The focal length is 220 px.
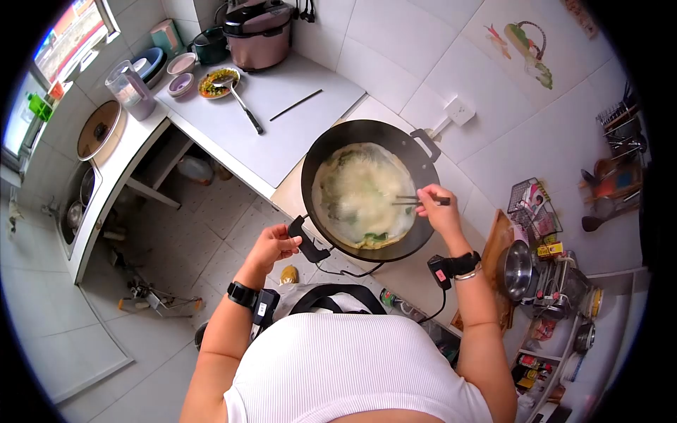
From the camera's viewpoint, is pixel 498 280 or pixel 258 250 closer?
pixel 258 250

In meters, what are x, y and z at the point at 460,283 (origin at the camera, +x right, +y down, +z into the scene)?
(0.256, 0.128, 0.343)

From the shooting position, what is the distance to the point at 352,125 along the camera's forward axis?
0.641m

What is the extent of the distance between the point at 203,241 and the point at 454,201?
1348 mm

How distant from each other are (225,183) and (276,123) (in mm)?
796

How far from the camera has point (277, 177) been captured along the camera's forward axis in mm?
662

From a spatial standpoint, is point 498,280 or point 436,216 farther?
point 498,280

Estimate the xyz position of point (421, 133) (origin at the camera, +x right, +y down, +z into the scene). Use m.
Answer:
(0.262, -0.229, 0.521)

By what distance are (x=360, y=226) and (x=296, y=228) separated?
0.577ft

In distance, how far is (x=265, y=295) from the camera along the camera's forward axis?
348 mm

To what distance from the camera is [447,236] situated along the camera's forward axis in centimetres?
35.3

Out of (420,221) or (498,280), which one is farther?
(498,280)

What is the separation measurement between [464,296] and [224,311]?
44.0 cm

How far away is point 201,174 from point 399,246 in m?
1.184

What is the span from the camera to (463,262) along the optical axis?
330mm

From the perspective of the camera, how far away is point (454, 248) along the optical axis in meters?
0.344

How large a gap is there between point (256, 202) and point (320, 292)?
3.365 ft

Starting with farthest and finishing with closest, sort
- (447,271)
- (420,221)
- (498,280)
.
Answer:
(498,280) → (420,221) → (447,271)

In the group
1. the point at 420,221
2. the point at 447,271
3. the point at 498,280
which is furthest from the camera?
the point at 498,280

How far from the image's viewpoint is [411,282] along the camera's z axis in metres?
0.621

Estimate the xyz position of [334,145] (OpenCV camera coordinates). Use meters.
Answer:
(0.023, -0.206, 0.600)

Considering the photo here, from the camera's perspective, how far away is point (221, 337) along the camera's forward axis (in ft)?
0.967

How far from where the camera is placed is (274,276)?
1.246 m
